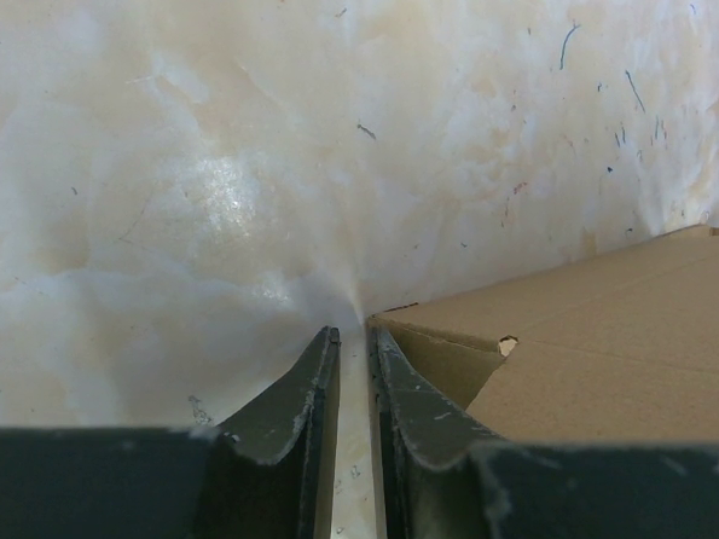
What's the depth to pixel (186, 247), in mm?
Its depth is about 126 millimetres.

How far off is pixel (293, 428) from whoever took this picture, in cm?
Maybe 7.8 centimetres.

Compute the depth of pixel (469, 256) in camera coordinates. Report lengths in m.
About 0.183 metres from the camera.

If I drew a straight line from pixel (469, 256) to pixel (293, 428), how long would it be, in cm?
Roughly 11.9 centimetres in a straight line.

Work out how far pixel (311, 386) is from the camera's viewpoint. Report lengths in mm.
Pixel (311, 386) sits about 98 millimetres away.

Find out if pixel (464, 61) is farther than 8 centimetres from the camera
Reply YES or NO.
YES

